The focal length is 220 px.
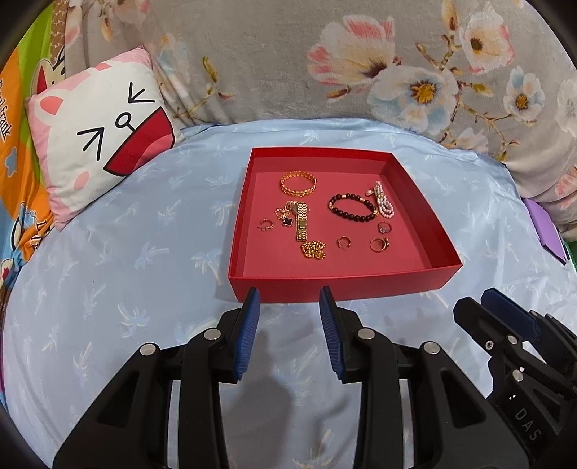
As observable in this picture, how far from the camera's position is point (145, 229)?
0.280 metres

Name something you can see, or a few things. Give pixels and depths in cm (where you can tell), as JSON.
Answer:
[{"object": "shallow red box", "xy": [343, 281], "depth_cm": 18.6}, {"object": "grey floral blanket", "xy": [325, 61], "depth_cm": 34.9}, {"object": "cat-face cushion", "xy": [97, 140]}, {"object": "sheet", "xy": [144, 252], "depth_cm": 25.1}, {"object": "gold chain bracelet", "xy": [298, 183]}, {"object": "dark bead bracelet", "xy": [352, 206]}]

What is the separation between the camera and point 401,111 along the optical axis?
413 mm

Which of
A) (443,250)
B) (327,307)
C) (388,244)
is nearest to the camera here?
(327,307)

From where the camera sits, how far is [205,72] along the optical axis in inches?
15.05

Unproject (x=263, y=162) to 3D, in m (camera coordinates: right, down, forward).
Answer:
(-0.042, -0.120, 0.357)

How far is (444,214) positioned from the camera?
308 mm

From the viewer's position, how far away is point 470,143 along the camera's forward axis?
41.4 cm

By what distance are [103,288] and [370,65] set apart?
59.9 cm

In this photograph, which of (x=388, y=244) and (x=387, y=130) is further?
(x=387, y=130)

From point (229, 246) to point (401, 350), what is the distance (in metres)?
0.229

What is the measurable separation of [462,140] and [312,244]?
534 millimetres

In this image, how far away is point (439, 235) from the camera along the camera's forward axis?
0.229m

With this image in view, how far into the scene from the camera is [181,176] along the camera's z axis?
36.6cm

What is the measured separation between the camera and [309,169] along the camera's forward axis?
36.9cm

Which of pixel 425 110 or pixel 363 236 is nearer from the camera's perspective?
pixel 363 236

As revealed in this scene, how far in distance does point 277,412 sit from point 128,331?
173 millimetres

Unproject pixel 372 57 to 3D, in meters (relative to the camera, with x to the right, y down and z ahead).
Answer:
(0.170, -0.357, 0.320)
